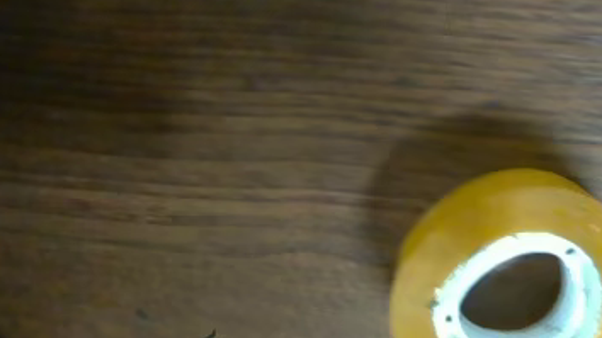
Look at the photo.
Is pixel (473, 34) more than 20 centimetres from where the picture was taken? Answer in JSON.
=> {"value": false}
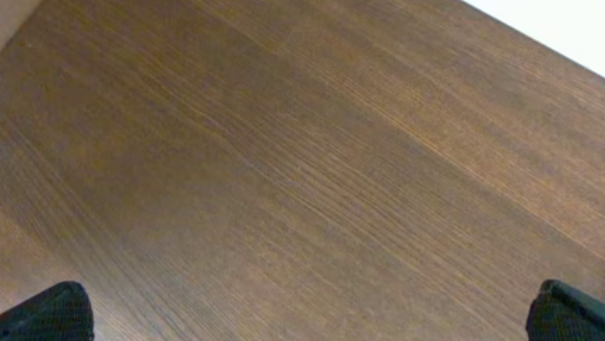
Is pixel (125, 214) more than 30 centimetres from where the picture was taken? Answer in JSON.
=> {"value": true}
